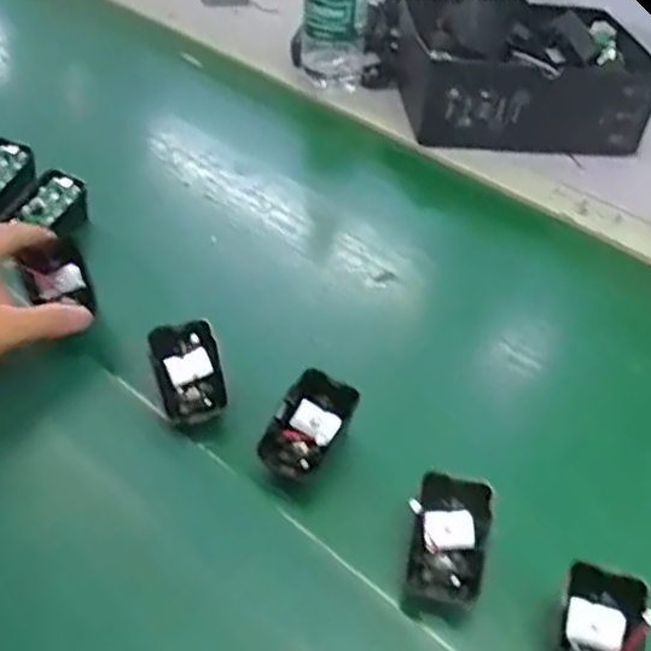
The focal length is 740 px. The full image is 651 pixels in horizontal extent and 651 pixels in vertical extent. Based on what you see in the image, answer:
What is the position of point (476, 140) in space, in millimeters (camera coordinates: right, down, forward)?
(154, -188, 753)

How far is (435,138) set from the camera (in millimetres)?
755

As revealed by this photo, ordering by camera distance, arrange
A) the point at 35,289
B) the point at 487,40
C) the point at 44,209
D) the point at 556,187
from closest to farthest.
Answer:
1. the point at 35,289
2. the point at 44,209
3. the point at 556,187
4. the point at 487,40

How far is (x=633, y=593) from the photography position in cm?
38.4

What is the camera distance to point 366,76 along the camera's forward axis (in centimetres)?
82.0

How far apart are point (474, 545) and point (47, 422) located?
0.28 meters

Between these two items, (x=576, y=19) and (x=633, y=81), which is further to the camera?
(x=576, y=19)

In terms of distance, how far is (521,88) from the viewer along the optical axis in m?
0.72

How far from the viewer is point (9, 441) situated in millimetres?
470

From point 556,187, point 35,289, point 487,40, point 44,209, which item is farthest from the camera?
point 487,40

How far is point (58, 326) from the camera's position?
19.55 inches

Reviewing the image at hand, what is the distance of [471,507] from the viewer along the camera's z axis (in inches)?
16.99

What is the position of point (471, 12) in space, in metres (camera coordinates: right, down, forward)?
(0.156, -0.334, 0.789)

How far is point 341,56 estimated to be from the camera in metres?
0.83

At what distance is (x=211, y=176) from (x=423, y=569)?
17.15 inches

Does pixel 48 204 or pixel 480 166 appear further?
pixel 480 166

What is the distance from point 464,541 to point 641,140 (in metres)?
0.53

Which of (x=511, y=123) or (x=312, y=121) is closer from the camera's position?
(x=511, y=123)

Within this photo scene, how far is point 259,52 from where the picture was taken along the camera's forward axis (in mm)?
1101

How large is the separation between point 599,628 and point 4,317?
38.9 centimetres

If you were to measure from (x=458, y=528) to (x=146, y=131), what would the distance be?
6.414 feet

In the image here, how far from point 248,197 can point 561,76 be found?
1.073 feet

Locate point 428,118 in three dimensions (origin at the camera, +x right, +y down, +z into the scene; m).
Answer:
(0.102, -0.206, 0.738)
